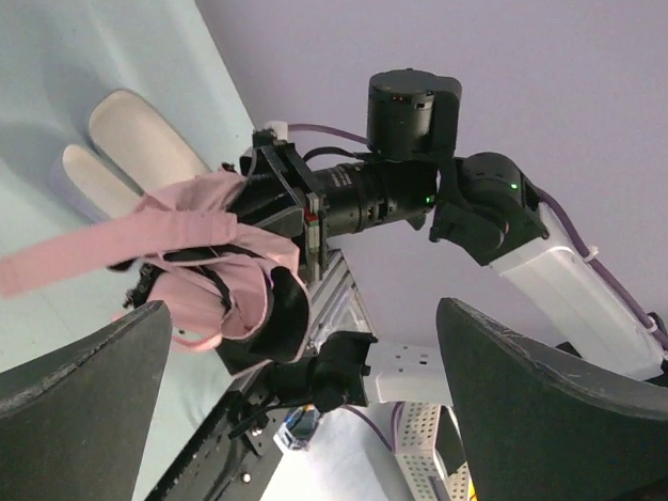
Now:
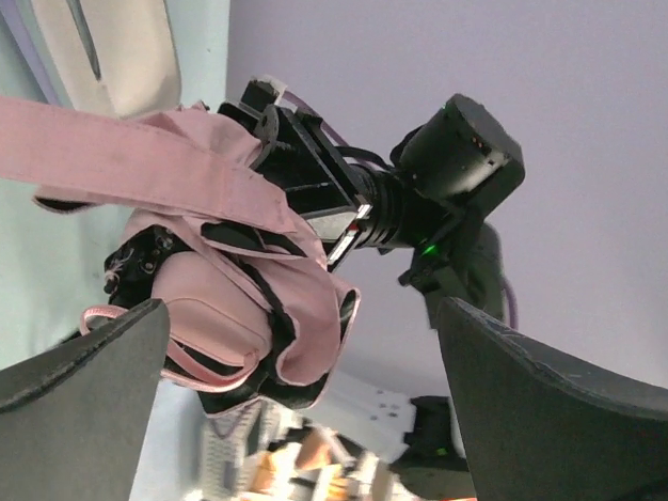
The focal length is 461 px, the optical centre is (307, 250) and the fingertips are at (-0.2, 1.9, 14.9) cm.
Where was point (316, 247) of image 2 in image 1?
[274, 243]
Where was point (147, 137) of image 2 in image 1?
[133, 220]
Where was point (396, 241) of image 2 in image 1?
[407, 210]
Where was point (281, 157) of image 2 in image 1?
[263, 185]
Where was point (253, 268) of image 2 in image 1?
[212, 271]
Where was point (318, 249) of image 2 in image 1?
[277, 244]
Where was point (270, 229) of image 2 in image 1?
[216, 244]
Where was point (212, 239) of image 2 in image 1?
[174, 261]
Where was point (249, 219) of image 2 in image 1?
[200, 242]
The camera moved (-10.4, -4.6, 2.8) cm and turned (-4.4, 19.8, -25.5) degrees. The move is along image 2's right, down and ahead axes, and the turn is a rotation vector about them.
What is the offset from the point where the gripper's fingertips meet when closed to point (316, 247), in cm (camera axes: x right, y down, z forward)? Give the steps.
In image 1: (274, 243)
Lens distortion: small
Corrected for the turn = (274, 243) rotated by (4.4, -19.8, 25.5) degrees = (123, 154)
Disparity in x = 123 - 316 = -193 px
Pixels from centre = 123 - 307 = -184 px
Depth = (focal length * move right - pixels from centre * move ahead) / disparity = (461 * (-10.4) - (-184) * 2.8) / (-193) = (-4794.4 - (-515.2)) / (-193) = -4279.2 / (-193) = 22.2 cm
Right of the camera = (x - centre x) * depth / focal length = (316 - 307) * 22.2 / 461 = 0.4 cm
Down from the camera = (y - centre y) * depth / focal length = (247 - 250) * 22.2 / 461 = -0.1 cm
Offset = (right, down, depth) - fingertips = (0.4, -0.1, 22.2) - (-0.2, 1.9, 14.9) = (0.6, -2.0, 7.3) cm
Between the fingers? no
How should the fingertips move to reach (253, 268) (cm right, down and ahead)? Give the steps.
In image 1: (212, 271)
Lens distortion: small
Corrected for the turn = (212, 271) rotated by (4.4, -19.8, 25.5) degrees = (39, 149)
Disparity in x = 39 - 253 = -214 px
Pixels from centre = 39 - 307 = -268 px
Depth = (focal length * move right - pixels from centre * move ahead) / disparity = (461 * (-10.4) - (-268) * 2.8) / (-214) = (-4794.4 - (-750.4)) / (-214) = -4044 / (-214) = 18.9 cm
Right of the camera = (x - centre x) * depth / focal length = (253 - 307) * 18.9 / 461 = -2.2 cm
Down from the camera = (y - centre y) * depth / focal length = (268 - 250) * 18.9 / 461 = 0.7 cm
Offset = (right, down, depth) - fingertips = (-2.2, 0.7, 18.9) - (-0.2, 1.9, 14.9) = (-2.0, -1.2, 4.0) cm
Between the fingers? no
